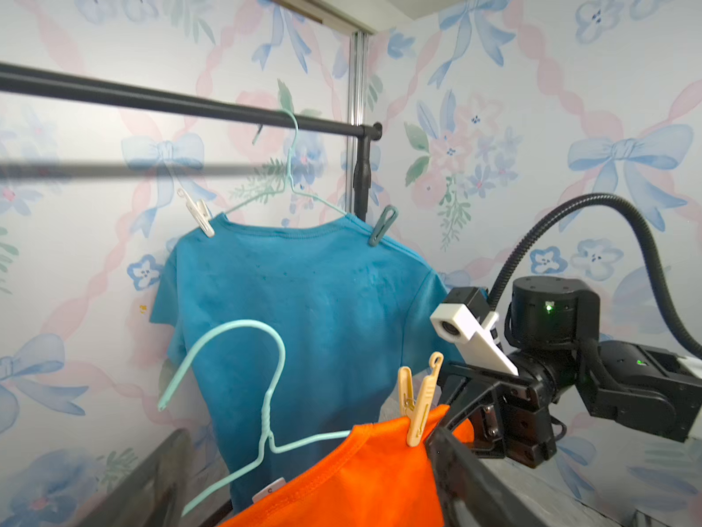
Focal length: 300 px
Query: If the camera image were flipped horizontally, on which side of the white clothespin @ x=201, y=215 would the cream plastic clothespin @ x=417, y=409 appear, left or right?
Result: Left.
Query: Measuring how far the cream plastic clothespin @ x=417, y=409 is from the white clothespin @ x=201, y=215, with the tape's end hooked on the cream plastic clothespin @ x=417, y=409, which way does the tape run across the photo: left or right?
Result: Left.
